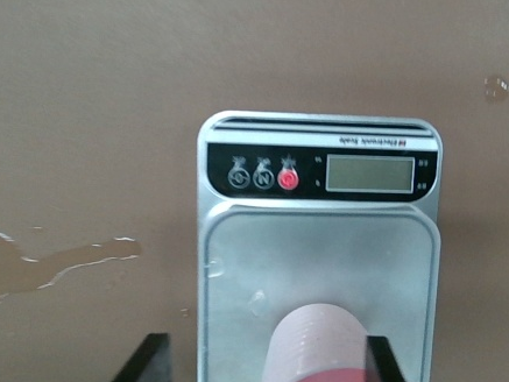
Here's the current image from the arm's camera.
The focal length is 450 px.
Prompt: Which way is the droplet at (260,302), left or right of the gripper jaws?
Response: left

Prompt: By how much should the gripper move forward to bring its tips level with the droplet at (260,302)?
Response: about 10.1 centimeters

